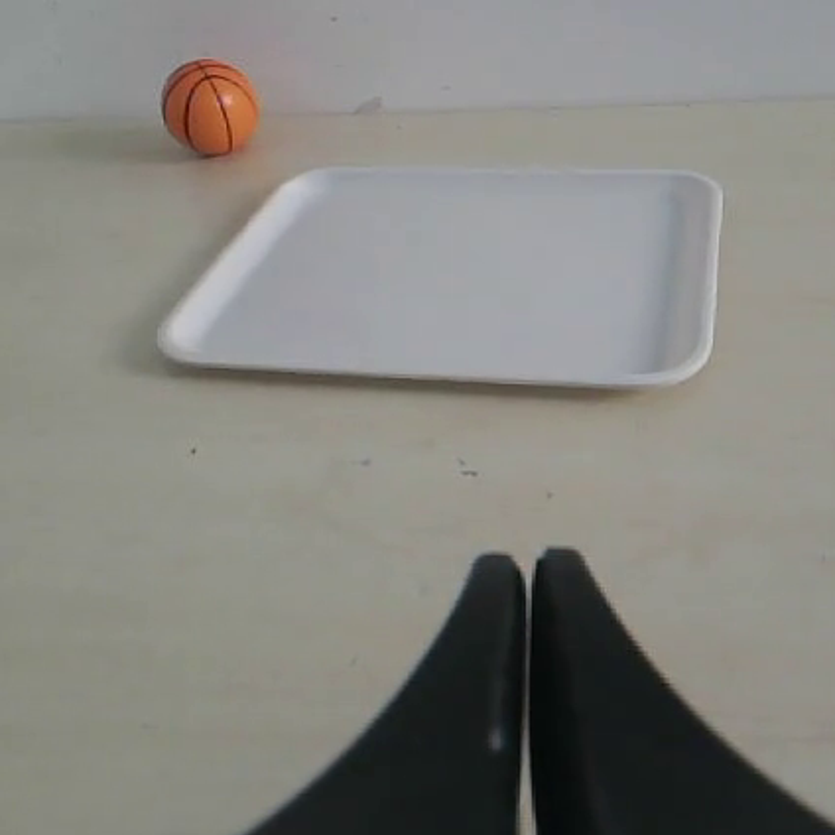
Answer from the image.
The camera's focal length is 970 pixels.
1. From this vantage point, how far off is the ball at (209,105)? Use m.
0.620 metres
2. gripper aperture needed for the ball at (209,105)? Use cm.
5.9 centimetres
